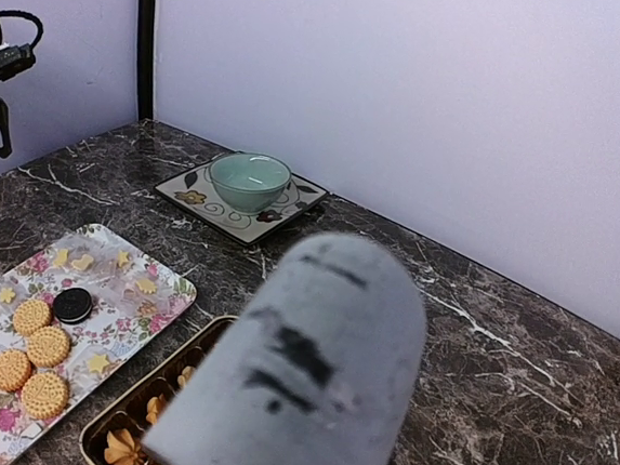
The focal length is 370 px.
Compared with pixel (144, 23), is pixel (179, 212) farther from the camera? No.
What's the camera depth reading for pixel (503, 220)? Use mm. Approx. 541 mm.
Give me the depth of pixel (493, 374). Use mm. Approx. 381 mm.
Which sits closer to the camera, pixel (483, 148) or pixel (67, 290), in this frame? Pixel (67, 290).
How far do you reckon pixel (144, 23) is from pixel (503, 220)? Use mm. Approx. 860 mm.
